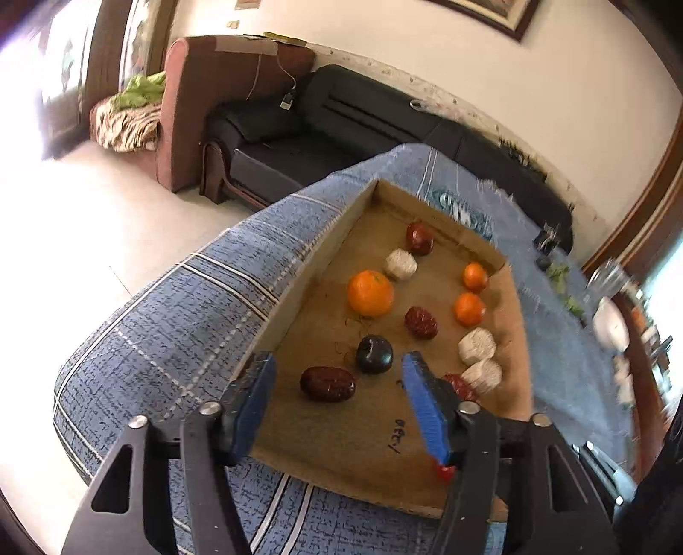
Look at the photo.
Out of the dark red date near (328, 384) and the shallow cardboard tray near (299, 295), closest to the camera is the dark red date.
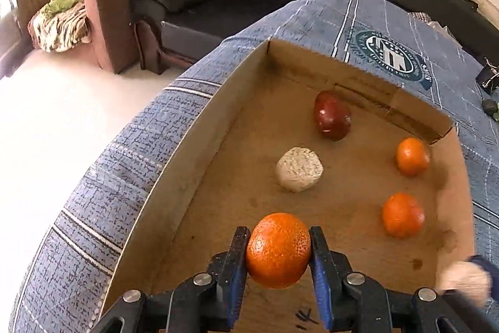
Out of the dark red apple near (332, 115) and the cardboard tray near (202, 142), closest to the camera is the cardboard tray.
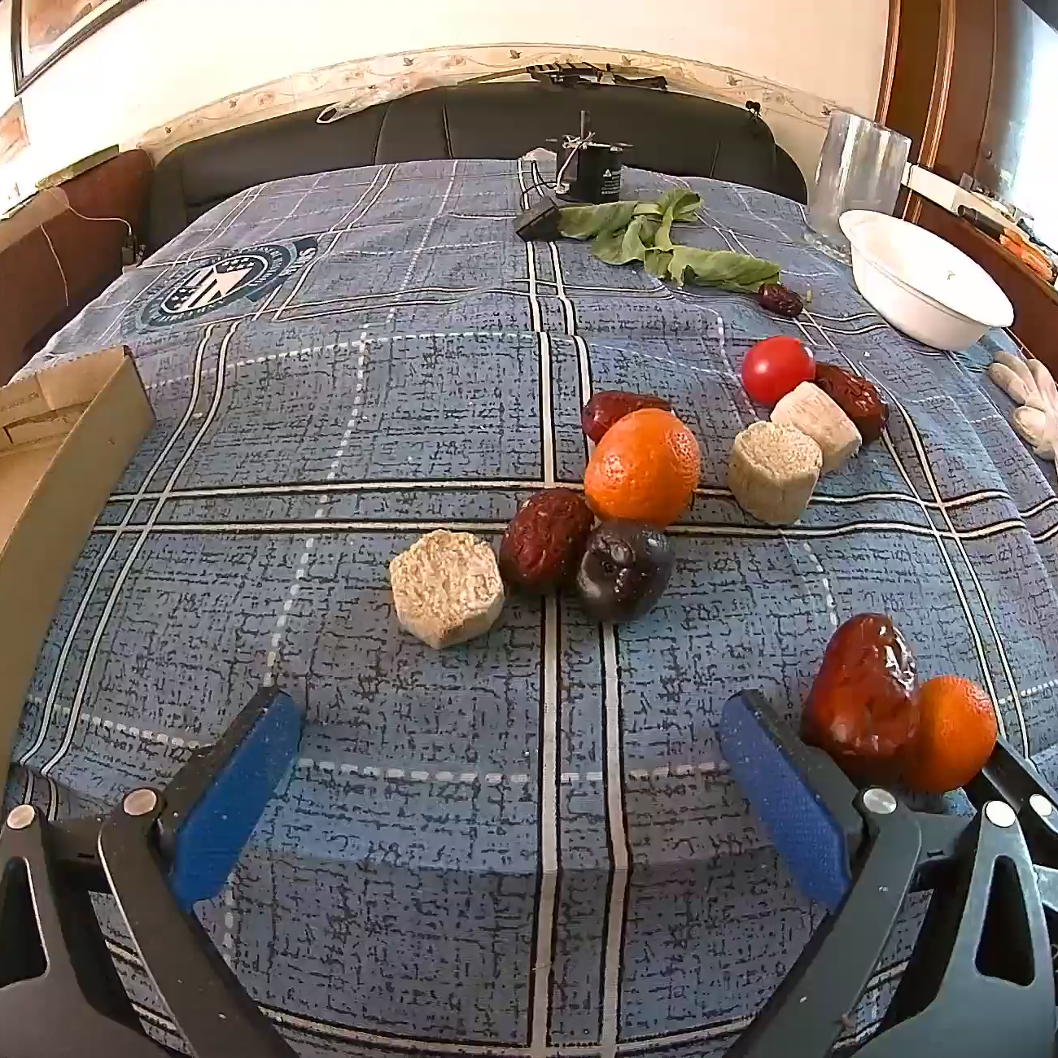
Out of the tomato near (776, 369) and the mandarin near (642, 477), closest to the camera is the mandarin.
